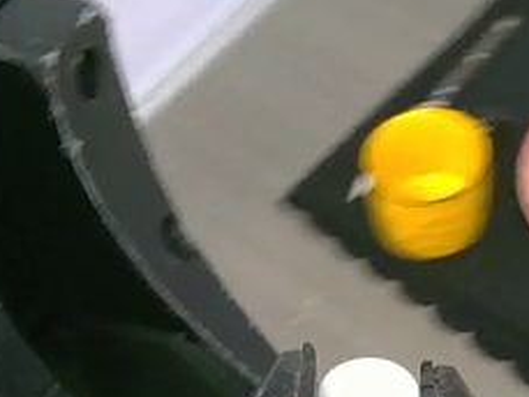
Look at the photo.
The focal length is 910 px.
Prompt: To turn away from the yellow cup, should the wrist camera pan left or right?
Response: Left.

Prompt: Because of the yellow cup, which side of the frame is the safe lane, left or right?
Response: Left.

